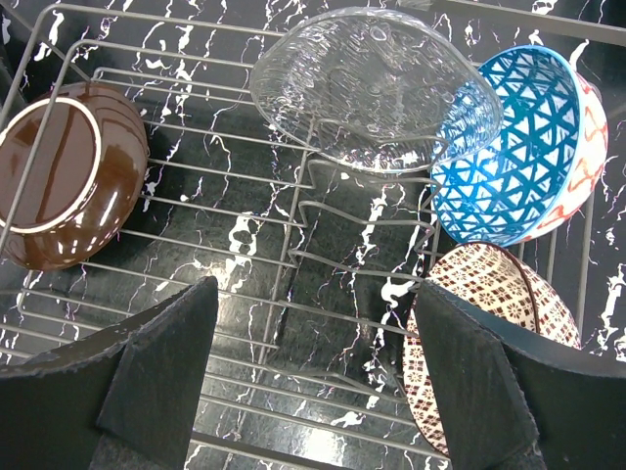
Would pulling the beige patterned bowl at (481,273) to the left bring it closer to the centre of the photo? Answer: yes
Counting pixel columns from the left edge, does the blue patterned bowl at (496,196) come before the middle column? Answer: no
